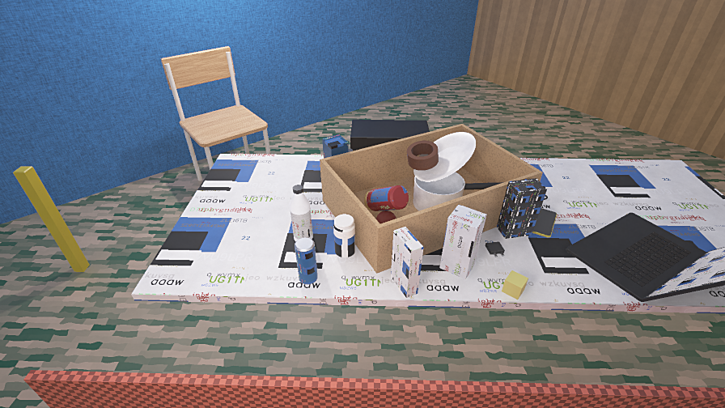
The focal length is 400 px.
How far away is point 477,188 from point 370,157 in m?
0.383

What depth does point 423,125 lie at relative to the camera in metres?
2.520

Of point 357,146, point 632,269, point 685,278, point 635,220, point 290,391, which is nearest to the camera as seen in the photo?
point 290,391

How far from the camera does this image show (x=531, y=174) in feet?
4.089

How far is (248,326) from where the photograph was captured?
1.834 meters

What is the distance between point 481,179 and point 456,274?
1.699 ft

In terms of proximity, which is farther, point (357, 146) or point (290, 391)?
point (357, 146)

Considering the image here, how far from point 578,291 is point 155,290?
115.9 centimetres

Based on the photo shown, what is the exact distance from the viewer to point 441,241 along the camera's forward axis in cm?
120.1

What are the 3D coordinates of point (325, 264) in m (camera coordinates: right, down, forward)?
(-0.109, 0.178, 1.166)

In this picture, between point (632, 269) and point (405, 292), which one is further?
point (632, 269)

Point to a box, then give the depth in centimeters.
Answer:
(406, 261), 100.1 centimeters

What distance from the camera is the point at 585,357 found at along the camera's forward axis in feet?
5.610

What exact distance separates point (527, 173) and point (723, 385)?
1290 mm

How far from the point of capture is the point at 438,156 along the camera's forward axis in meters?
1.400

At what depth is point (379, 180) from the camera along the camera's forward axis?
4.857 ft

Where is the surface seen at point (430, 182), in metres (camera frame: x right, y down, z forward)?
(0.250, -0.079, 1.448)

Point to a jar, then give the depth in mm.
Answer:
(344, 235), 1128 mm

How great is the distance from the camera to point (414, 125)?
2.529 meters

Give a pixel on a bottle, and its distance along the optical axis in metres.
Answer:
(300, 214), 1.171 metres
